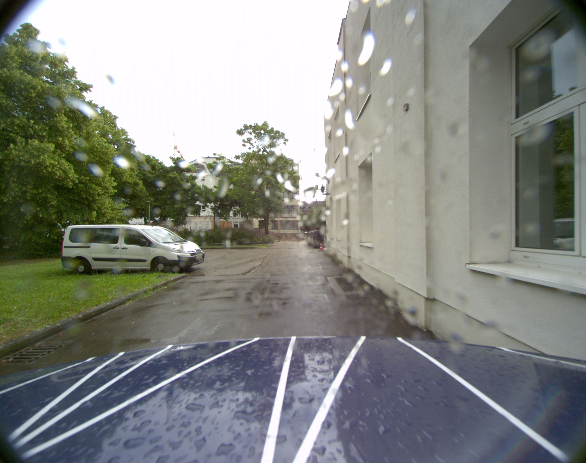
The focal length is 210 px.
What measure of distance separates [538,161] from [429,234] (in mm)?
1200

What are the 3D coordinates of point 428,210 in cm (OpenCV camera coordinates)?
(175, -30, 269)

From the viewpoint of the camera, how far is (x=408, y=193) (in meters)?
3.08

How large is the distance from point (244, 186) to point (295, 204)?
30198mm

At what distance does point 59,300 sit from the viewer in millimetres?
4672

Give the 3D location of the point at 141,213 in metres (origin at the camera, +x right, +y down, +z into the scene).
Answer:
(-17.14, -2.21, 23.05)

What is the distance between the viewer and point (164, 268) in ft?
24.0

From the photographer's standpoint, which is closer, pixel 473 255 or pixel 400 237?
pixel 473 255

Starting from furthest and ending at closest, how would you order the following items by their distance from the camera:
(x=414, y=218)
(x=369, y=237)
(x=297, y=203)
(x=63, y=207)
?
(x=297, y=203), (x=63, y=207), (x=369, y=237), (x=414, y=218)

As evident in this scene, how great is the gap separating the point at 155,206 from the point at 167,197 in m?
1.83

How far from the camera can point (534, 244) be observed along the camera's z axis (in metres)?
2.13

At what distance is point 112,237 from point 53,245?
23.8ft

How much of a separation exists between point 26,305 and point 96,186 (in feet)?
40.1

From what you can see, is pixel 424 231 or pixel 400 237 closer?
pixel 424 231

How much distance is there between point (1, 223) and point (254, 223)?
39454 mm

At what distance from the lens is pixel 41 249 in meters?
12.4

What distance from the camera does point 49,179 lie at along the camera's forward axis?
11423 millimetres

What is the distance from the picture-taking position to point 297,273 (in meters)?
7.70

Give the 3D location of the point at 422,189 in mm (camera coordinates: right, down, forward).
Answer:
(1697, -586, 2725)

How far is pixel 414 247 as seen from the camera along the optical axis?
2941 millimetres

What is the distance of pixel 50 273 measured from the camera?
794 cm

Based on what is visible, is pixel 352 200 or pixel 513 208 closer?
pixel 513 208

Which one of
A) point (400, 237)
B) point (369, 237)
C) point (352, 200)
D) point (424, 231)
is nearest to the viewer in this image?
point (424, 231)
